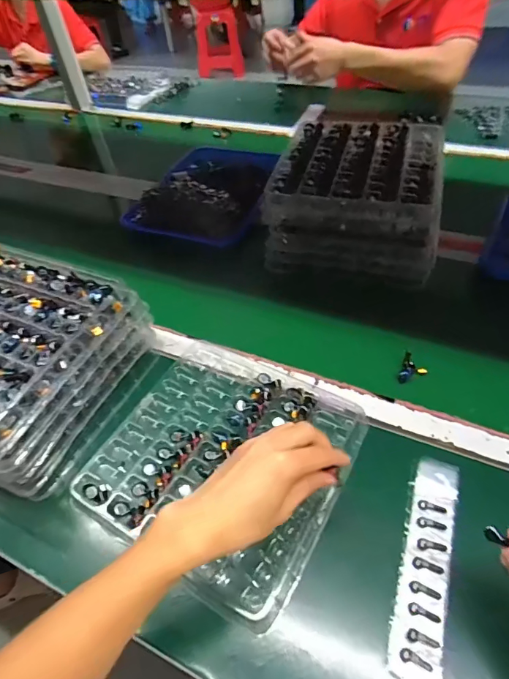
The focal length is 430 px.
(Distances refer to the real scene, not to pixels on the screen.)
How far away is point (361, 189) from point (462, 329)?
0.294m

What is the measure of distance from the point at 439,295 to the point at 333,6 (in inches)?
39.89

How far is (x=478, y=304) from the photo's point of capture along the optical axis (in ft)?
2.247

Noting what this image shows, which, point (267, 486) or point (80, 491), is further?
point (80, 491)

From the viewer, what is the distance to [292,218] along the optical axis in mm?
678

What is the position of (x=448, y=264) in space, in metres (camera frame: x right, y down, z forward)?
(0.322, -0.124, 0.705)

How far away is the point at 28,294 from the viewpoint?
530 mm

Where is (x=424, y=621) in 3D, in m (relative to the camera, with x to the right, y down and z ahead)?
(0.150, 0.249, 0.375)

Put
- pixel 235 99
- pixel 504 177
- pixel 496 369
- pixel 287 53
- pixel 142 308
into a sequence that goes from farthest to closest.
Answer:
pixel 235 99
pixel 287 53
pixel 504 177
pixel 142 308
pixel 496 369

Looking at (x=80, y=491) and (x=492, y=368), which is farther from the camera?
(x=492, y=368)

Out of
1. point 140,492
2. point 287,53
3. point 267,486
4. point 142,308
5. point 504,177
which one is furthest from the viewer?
point 287,53

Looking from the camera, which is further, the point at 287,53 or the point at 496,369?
the point at 287,53

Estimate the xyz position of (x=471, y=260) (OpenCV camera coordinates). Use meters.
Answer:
(0.343, -0.125, 0.673)

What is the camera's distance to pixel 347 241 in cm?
66.0

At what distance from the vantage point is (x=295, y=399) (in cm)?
51.8

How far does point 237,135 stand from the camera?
113.0cm

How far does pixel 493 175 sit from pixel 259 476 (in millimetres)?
1022

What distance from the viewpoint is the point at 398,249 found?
2.095ft

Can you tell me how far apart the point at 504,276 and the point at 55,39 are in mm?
1295

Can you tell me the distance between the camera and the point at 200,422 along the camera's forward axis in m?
0.517

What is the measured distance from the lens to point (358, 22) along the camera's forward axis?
1.194 metres

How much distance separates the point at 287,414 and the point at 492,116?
98.6 centimetres

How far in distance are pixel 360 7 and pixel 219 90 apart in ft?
1.507
